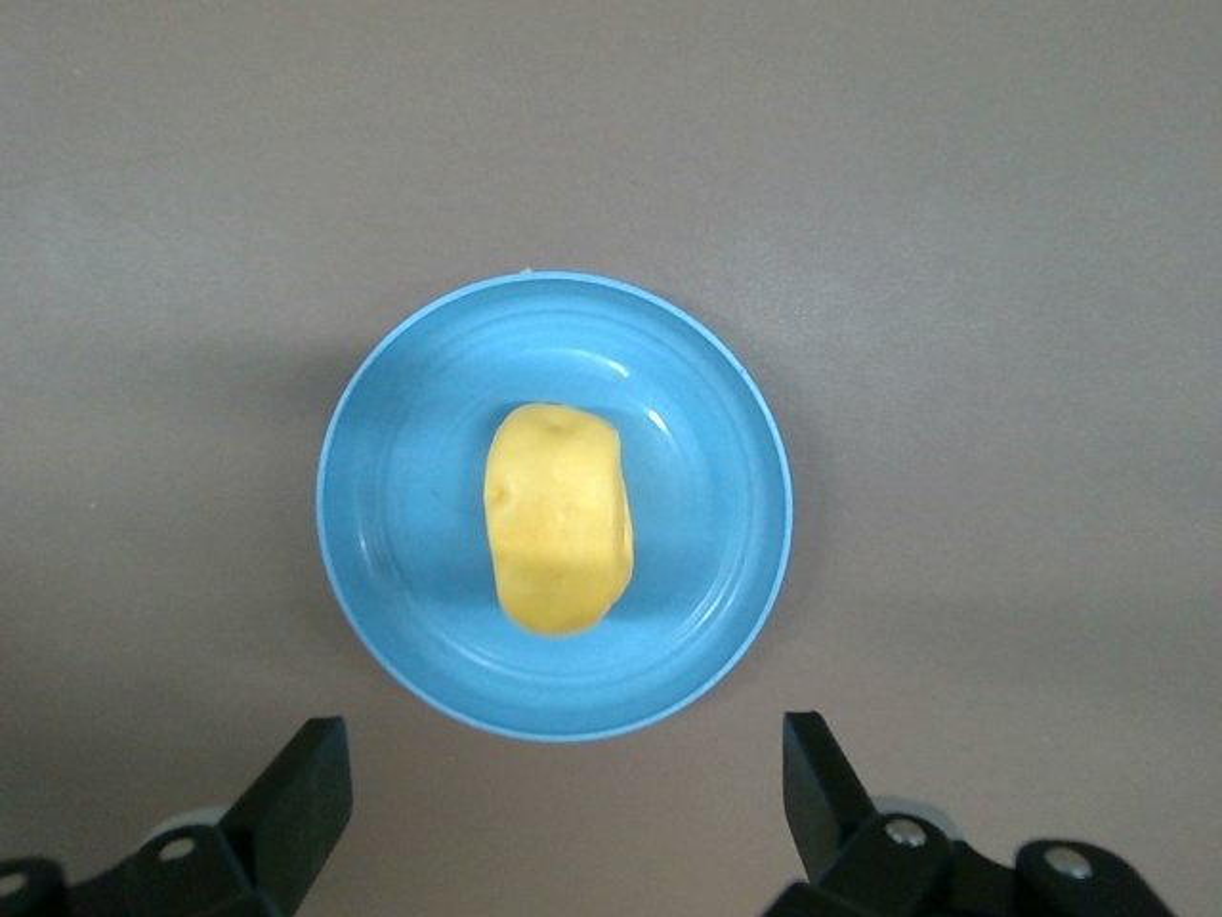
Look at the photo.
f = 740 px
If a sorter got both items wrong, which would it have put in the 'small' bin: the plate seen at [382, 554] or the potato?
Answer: the plate
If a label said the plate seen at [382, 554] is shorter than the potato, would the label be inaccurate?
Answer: yes
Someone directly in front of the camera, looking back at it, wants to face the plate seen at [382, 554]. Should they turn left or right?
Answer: right
